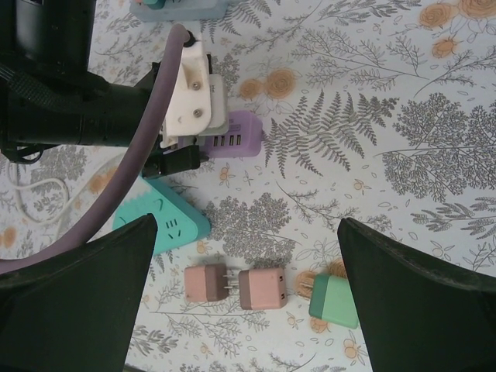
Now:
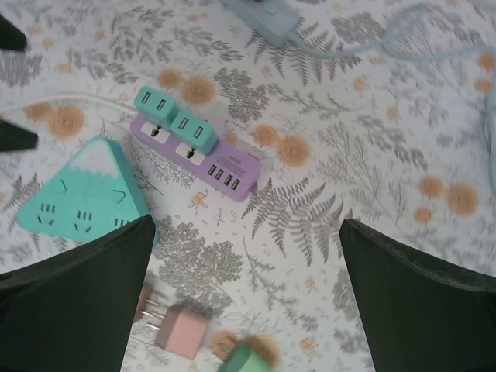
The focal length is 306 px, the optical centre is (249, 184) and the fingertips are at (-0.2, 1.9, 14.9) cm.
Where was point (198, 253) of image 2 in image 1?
[245, 217]
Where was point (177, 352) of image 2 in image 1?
[264, 307]
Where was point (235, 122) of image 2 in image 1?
[221, 96]
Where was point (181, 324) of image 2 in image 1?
[255, 281]
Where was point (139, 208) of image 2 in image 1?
[178, 206]
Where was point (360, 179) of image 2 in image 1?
[354, 62]
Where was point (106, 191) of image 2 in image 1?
[149, 205]
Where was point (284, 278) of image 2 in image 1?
[332, 195]
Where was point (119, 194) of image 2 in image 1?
[158, 202]
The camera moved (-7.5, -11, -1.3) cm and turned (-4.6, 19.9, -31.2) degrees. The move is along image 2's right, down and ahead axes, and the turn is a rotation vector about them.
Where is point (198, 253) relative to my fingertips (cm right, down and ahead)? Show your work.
In image 1: (245, 217)
Lens distortion: small
Without the rotation = (245, 217) rotated by (4.6, -19.9, 31.2) degrees = (128, 158)
Parallax in y = 158 - 253 = -95 px
Pixels from centre = 158 - 184 = -26 px
Depth = (focal length · move down - pixels from centre · move ahead) / parallax = (306 · (-11) - (-26) · (-1.3)) / (-95) = (-3366 - 33.8) / (-95) = -3399.8 / (-95) = 35.8 cm
Right of the camera ≈ -6.1 cm
Down from the camera ≈ 8.0 cm
From the fingertips = (right, down, depth) - fingertips = (-6.1, 8.0, 35.8) - (-0.2, 1.9, 14.9) = (-5.9, 6.1, 20.9) cm
Between the fingers? no
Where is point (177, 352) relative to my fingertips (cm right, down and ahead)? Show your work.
In image 1: (264, 307)
Lens distortion: small
Without the rotation = (264, 307) rotated by (4.6, -19.9, 31.2) degrees = (97, 249)
Parallax in y = 249 - 352 = -103 px
Pixels from centre = 249 - 184 = 65 px
Depth = (focal length · move down - pixels from centre · move ahead) / parallax = (306 · (-11) - 65 · (-1.3)) / (-103) = (-3366 - (-84.5)) / (-103) = -3281.5 / (-103) = 31.9 cm
Right of the camera ≈ -7.6 cm
Down from the camera ≈ 17.7 cm
From the fingertips = (right, down, depth) - fingertips = (-7.6, 17.7, 31.9) - (-0.2, 1.9, 14.9) = (-7.4, 15.8, 17.0) cm
Between the fingers? no
